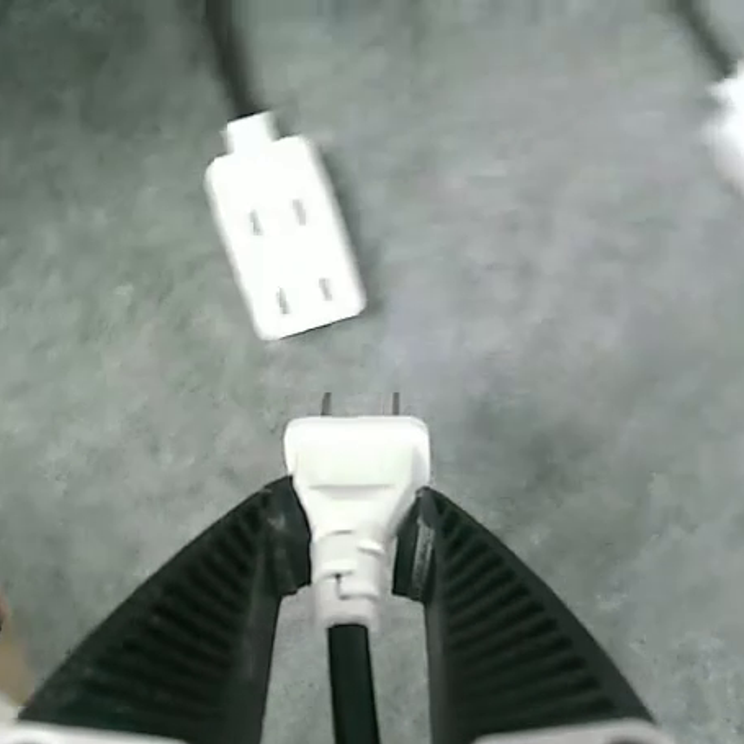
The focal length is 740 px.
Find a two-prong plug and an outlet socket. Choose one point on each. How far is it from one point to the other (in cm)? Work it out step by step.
Two-prong plug: pixel (357, 460), depth: about 12.7 cm
Outlet socket: pixel (286, 257), depth: about 21.4 cm
Gap in the image plane: about 5.5 cm
Depth gap = 21.4 - 12.7 = 8.7 cm
Total distance = sqrt(gap in the image plane^2 + depth gap^2) = sqrt(5.5^2 + 8.7^2) = 10.3 cm
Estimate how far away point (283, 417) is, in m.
0.247
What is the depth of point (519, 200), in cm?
23.8
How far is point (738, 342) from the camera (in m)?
0.271
